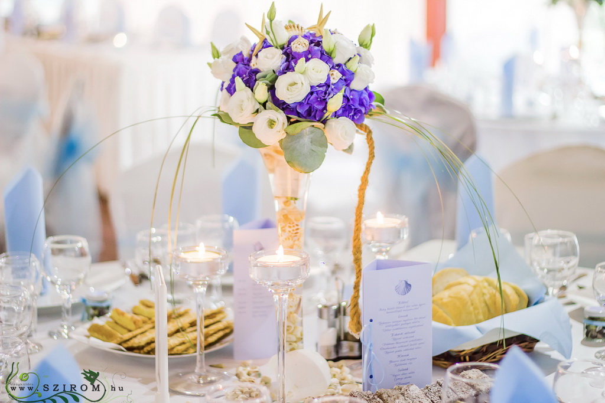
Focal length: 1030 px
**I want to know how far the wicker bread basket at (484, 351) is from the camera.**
around 1.74 metres

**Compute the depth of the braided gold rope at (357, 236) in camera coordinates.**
around 1.72 metres

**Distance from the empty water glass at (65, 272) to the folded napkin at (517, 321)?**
around 0.83 metres

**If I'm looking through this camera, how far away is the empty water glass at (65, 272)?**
around 1.91 metres

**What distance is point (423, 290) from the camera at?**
around 1.67 metres

